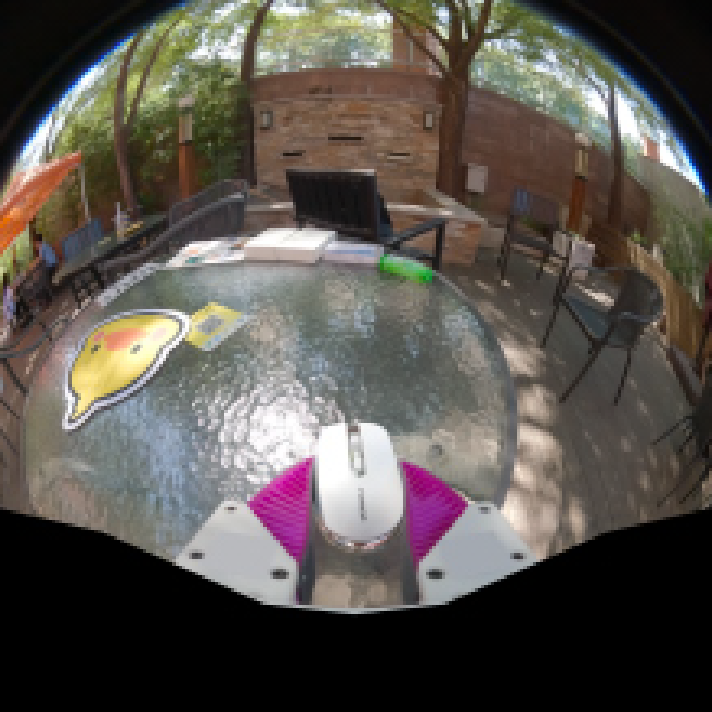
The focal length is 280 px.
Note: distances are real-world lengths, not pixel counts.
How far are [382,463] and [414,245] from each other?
2.449 m

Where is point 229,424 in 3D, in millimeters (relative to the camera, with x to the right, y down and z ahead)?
(-113, 61, 231)

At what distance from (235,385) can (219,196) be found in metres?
2.527

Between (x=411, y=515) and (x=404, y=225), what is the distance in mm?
2394

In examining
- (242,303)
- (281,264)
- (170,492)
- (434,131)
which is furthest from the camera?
(434,131)

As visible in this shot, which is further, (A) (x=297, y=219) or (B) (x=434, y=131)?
(B) (x=434, y=131)

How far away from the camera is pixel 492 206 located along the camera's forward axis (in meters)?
3.757

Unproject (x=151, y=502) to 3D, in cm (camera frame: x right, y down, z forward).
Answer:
(-16.7, 11.9, 16.0)

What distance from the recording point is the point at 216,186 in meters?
1.800

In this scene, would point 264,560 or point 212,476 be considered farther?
point 212,476

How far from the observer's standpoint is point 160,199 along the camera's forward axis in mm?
2914

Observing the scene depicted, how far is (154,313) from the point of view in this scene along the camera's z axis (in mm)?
360

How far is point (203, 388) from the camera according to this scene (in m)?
0.260

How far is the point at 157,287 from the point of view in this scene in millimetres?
431

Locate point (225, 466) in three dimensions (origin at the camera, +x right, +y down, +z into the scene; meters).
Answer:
(-0.105, 0.089, 0.200)

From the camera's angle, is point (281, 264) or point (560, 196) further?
point (560, 196)

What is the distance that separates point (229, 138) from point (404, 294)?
3.873 meters

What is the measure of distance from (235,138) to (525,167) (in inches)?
172.80

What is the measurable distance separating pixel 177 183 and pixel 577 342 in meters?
4.884

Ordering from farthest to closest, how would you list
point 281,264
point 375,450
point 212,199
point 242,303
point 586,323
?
point 212,199, point 586,323, point 281,264, point 242,303, point 375,450

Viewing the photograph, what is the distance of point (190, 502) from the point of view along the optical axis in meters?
0.170

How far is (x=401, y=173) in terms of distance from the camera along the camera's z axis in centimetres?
337.7

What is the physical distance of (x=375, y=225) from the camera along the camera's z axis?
91.1 cm
